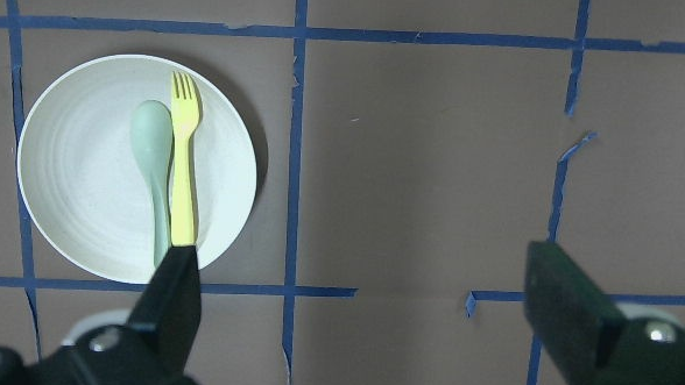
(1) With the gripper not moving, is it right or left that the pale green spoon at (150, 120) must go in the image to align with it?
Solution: Right.
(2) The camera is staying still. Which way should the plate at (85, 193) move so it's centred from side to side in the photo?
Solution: Right.
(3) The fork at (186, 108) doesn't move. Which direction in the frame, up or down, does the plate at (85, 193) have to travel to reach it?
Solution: Up.
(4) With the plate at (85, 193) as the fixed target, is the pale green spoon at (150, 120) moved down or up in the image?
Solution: Down.
